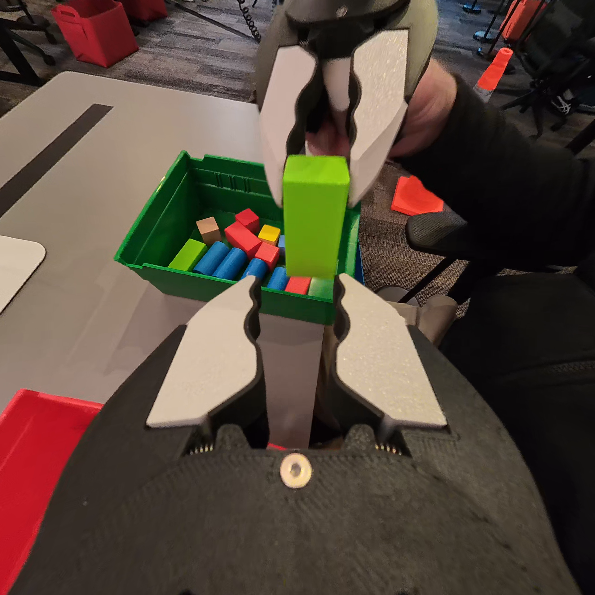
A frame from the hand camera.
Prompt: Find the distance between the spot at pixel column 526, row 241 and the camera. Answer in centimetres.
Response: 32.3 centimetres

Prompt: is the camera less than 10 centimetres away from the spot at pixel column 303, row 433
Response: No

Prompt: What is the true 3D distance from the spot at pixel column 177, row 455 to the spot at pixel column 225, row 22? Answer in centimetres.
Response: 385.5 centimetres

